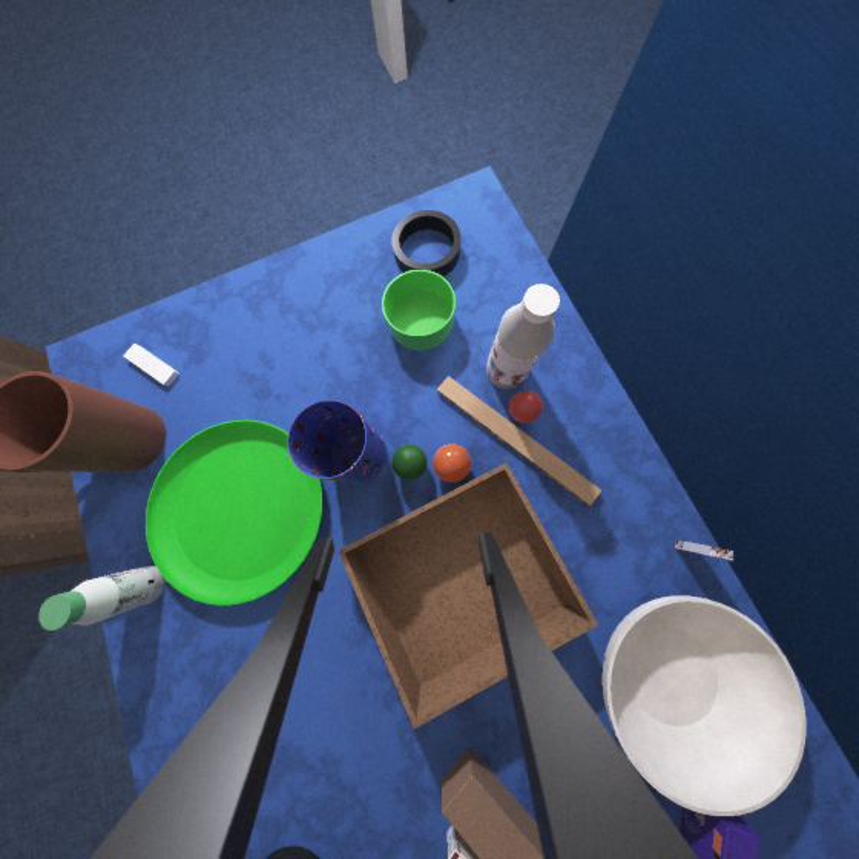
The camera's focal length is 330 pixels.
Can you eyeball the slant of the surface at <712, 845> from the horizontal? 90°
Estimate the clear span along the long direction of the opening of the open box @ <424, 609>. 18.7cm
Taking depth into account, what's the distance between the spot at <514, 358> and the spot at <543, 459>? 13.5cm
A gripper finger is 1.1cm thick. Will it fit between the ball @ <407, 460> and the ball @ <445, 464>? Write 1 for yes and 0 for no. 0
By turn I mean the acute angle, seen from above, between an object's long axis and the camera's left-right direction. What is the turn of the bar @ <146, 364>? 33°
